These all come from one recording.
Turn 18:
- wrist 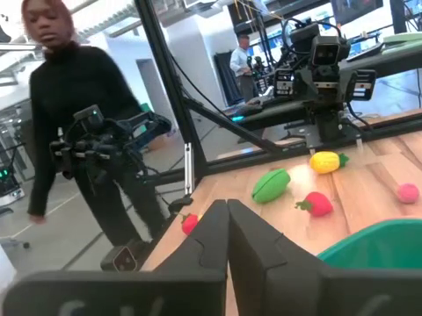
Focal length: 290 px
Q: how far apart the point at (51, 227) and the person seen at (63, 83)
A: My estimate is 2.96 meters.
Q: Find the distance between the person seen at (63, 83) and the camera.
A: I'd estimate 1.04 meters.
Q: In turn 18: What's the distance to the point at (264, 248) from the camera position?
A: I'd say 0.07 meters.
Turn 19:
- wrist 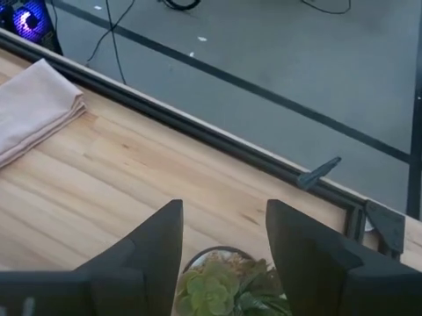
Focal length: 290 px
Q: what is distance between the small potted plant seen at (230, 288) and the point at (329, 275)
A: It's about 0.24 meters.
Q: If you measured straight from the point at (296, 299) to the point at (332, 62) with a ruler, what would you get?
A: Just about 2.19 meters.
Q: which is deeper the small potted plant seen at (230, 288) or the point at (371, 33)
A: It's the point at (371, 33).
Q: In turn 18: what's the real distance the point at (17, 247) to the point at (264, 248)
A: My estimate is 3.90 meters.
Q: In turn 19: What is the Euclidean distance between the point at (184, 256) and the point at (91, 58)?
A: roughly 1.60 meters
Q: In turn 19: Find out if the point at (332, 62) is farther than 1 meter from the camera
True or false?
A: true
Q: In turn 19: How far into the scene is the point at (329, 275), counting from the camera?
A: Roughly 0.07 meters.
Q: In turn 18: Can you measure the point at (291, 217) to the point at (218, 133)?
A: I'd say 0.46 meters.
